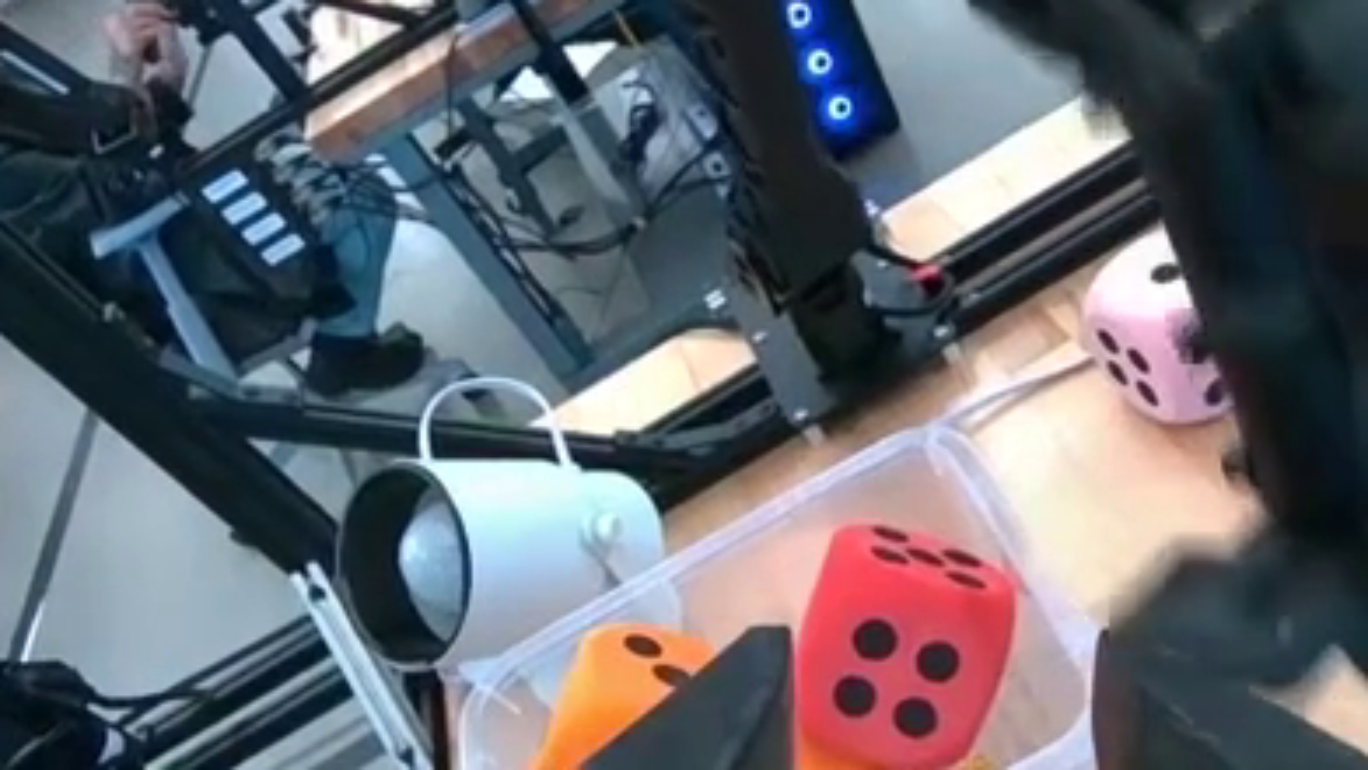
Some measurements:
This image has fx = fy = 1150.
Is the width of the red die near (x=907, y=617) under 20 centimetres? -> yes
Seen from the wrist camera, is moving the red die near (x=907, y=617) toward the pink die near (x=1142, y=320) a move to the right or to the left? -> right
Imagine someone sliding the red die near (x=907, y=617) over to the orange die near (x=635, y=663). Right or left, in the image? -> left
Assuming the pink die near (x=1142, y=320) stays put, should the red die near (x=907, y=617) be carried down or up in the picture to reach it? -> up
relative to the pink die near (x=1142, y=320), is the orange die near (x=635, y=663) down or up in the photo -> down
